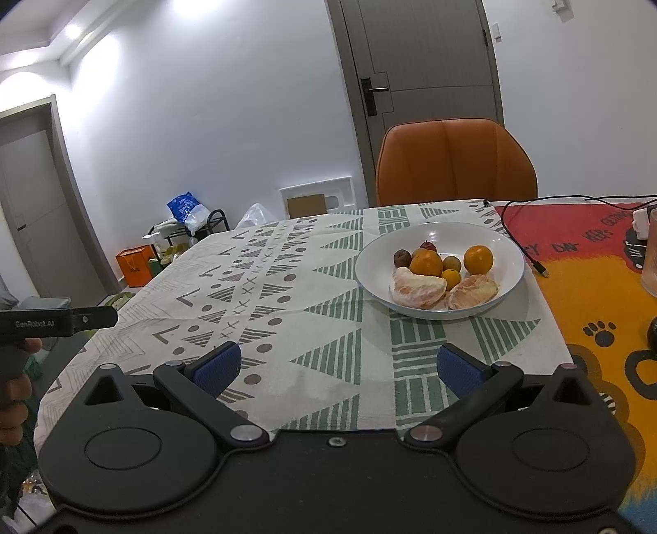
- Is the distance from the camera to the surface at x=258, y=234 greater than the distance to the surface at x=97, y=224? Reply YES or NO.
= NO
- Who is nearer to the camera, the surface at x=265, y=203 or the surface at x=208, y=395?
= surface at x=208, y=395
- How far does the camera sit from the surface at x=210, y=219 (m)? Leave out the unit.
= 1.89
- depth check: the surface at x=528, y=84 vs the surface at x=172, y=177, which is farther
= surface at x=172, y=177
